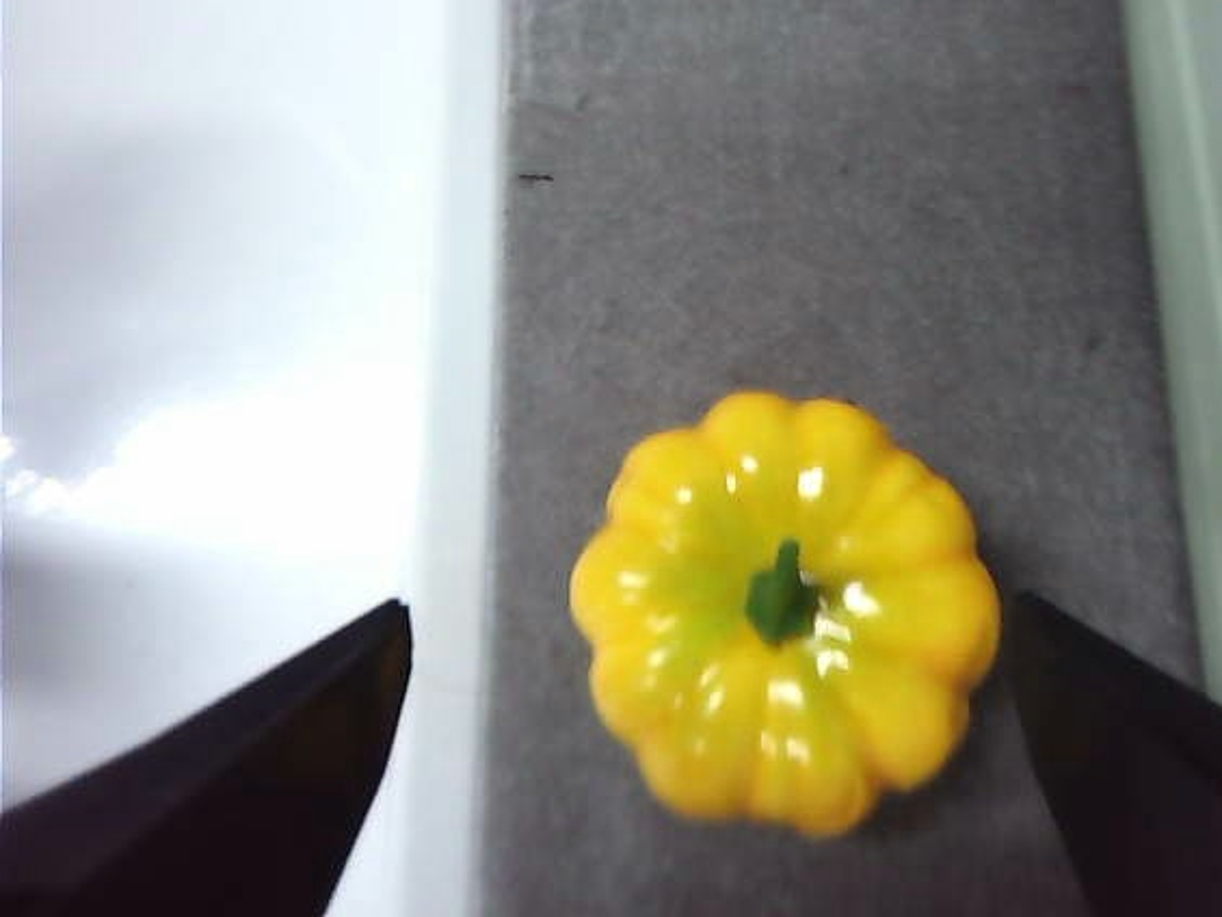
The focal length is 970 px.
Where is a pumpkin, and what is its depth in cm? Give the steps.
Location: (784, 604)
Endpoints: (596, 709), (971, 521)
Span in the image = √((971 − 596)² + (709 − 521)²) = 419 px
Real span ≈ 7.6 cm
Depth = focal length × real span / span in the image = 970 × 7.6 / 419 = 17.6 cm
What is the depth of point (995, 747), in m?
0.21
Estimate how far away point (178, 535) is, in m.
0.23
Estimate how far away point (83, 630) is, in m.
0.22
